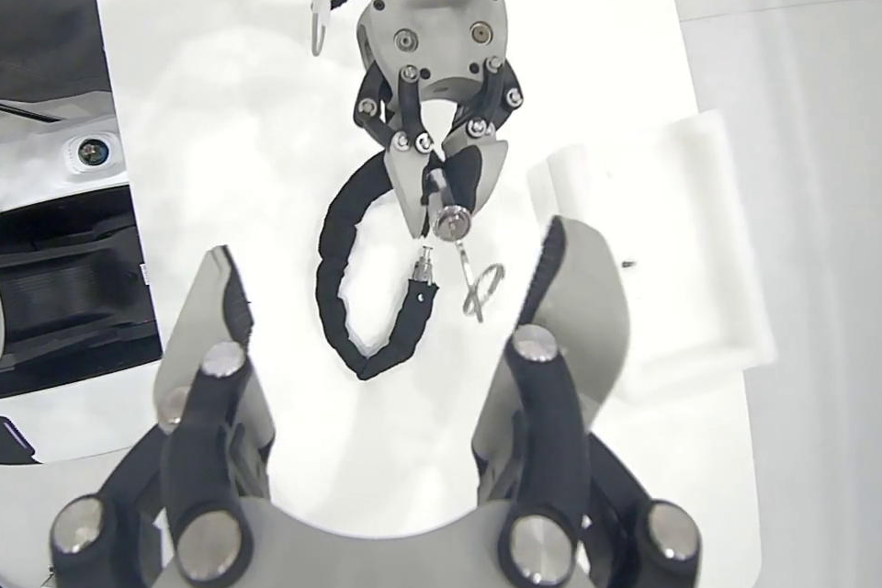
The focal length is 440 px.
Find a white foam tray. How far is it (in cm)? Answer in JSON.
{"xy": [659, 193], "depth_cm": 44.2}
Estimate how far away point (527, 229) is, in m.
0.46
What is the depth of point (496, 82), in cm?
22.6
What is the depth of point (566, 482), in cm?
6.8
